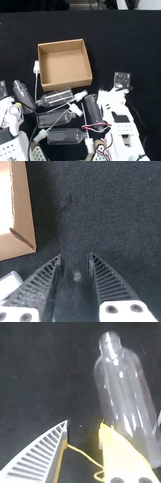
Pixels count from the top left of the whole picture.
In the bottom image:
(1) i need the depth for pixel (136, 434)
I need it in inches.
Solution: The camera is separated from pixel (136, 434) by 5.4in.
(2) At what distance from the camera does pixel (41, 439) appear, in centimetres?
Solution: From where the picture was taken, pixel (41, 439) is about 10.7cm away.
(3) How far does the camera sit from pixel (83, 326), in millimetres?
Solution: The depth of pixel (83, 326) is 183mm.
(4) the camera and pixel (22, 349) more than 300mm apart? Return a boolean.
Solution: false
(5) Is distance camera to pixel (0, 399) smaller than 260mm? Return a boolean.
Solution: true
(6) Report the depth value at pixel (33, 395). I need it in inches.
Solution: In camera coordinates, pixel (33, 395) has a depth of 6.8in.
